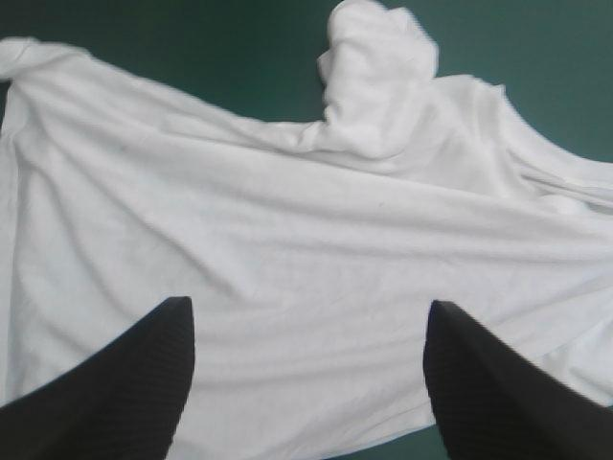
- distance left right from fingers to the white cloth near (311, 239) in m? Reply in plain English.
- About 0.003 m right.
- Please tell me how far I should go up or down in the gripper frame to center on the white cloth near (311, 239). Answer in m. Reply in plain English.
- You'd move 0.082 m down.
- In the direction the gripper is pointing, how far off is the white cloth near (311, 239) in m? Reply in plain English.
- Around 0.237 m to go.
